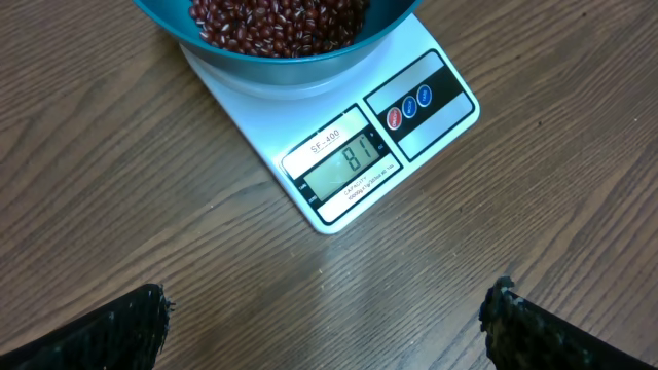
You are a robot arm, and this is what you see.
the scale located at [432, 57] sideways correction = Right 7 cm.
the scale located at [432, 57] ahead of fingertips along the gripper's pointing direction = 19 cm.
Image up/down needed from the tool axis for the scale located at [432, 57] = Up.
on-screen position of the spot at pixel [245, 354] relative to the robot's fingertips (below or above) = Below.
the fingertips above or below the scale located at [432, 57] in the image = Below.
